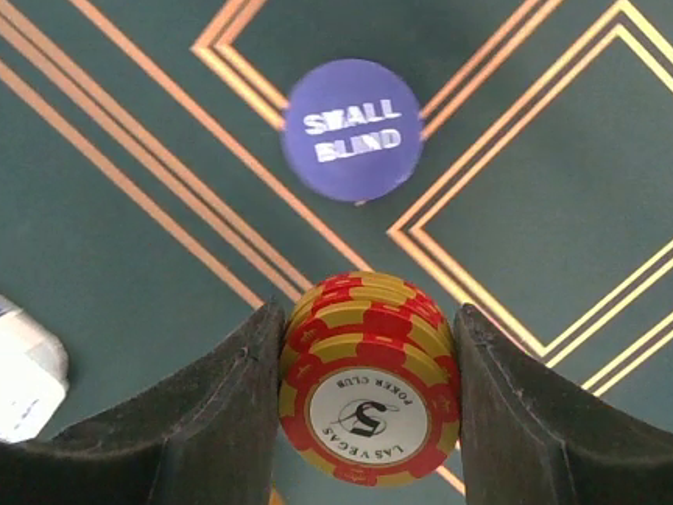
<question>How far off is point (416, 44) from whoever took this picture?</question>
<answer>19.7 centimeters from the camera.</answer>
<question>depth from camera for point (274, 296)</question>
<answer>Close to 23.3 centimeters.</answer>
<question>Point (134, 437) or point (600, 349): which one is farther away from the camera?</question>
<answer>Point (600, 349) lies farther out.</answer>
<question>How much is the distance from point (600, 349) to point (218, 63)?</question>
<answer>They're about 16.9 centimeters apart.</answer>
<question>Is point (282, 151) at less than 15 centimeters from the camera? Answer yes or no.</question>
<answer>no</answer>
